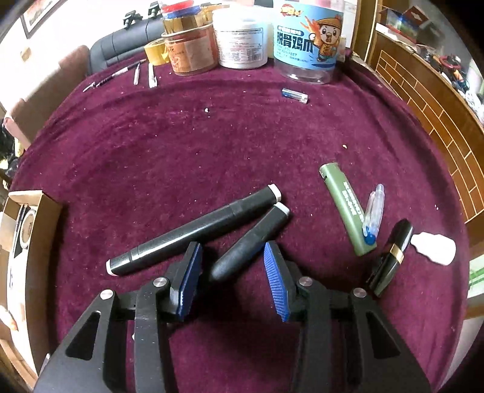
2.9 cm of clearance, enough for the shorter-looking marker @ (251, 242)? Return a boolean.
true
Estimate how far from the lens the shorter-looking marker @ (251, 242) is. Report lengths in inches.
4.7 in
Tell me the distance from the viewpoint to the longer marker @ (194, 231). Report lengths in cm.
12.6 cm
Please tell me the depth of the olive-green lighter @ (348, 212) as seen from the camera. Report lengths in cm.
11.9 cm
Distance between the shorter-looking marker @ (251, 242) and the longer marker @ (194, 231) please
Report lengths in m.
0.040 m
